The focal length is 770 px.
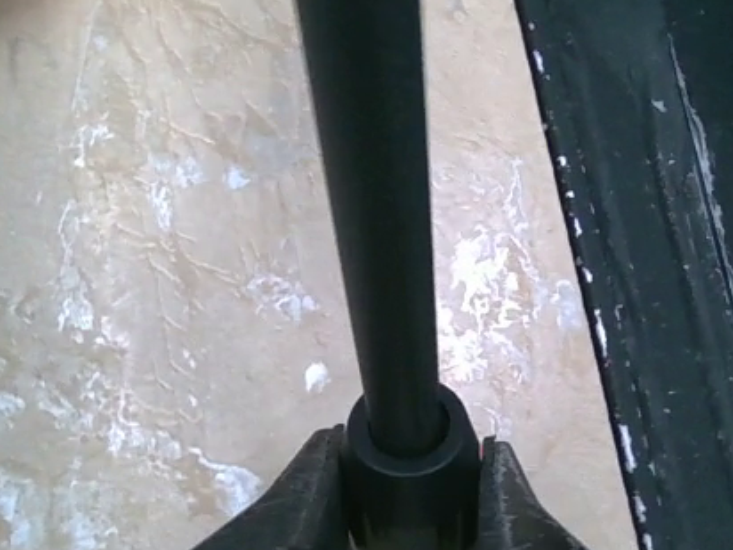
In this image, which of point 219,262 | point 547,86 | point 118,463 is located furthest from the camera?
point 547,86

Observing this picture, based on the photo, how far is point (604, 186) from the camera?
304 mm

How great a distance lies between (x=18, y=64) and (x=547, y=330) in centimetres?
21.1

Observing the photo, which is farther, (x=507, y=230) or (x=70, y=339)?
(x=507, y=230)

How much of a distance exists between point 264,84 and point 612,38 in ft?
0.478

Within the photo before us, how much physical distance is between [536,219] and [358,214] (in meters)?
0.223

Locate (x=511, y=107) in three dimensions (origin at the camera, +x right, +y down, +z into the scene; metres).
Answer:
(0.059, -0.067, 0.310)

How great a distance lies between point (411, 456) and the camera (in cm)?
12.1

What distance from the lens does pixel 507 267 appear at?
0.963ft

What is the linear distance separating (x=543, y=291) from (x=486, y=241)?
0.030m

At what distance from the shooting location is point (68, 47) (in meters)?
0.290

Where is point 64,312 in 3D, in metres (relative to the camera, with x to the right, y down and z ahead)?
(-0.099, 0.013, 0.268)

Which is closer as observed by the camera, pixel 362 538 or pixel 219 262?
pixel 362 538

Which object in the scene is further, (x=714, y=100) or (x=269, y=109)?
(x=714, y=100)

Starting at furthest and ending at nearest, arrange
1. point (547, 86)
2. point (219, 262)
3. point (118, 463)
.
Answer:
point (547, 86), point (219, 262), point (118, 463)

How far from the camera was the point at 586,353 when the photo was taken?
28.9 centimetres

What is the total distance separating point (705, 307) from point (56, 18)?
0.876 feet

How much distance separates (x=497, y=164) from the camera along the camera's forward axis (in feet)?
0.994

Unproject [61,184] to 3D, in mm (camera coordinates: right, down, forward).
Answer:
(-103, -30, 278)

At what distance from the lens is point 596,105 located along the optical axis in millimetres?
311

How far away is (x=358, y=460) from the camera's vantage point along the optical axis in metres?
0.122

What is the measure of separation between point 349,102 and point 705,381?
0.259 m

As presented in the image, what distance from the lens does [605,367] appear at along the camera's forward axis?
0.287 meters
